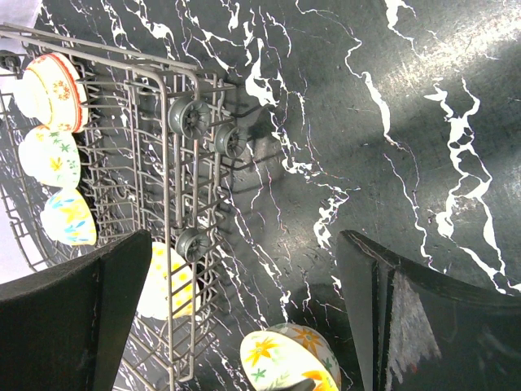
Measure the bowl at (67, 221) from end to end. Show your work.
Physical size ≈ 9.4 cm
Endpoints: (56, 193), (76, 244)
Apparent size = √((76 − 56)² + (244 − 193)²) = 55 px
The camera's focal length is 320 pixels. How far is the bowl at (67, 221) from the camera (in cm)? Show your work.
Depth = focal length × physical size ÷ apparent size = 320 × 9.4 ÷ 55 = 54.7 cm
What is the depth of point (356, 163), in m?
0.265
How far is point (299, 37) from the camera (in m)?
0.256
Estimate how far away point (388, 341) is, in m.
0.095
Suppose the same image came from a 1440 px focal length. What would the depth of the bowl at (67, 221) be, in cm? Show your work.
Depth = focal length × physical size ÷ apparent size = 1440 × 9.4 ÷ 55 = 246.1 cm
